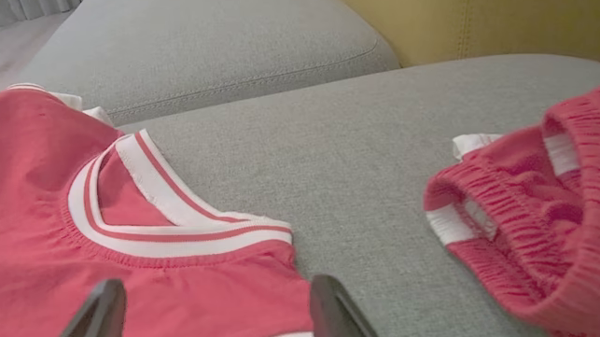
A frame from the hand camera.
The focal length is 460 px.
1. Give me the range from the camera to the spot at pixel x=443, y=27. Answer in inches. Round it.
23 in
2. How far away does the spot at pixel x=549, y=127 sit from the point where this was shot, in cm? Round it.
23 cm
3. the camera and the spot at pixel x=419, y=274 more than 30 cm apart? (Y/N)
N
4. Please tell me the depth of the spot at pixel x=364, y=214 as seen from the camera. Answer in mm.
235 mm
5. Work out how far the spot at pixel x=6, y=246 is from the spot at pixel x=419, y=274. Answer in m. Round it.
0.20 m
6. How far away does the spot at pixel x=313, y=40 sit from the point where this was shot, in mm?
608 mm
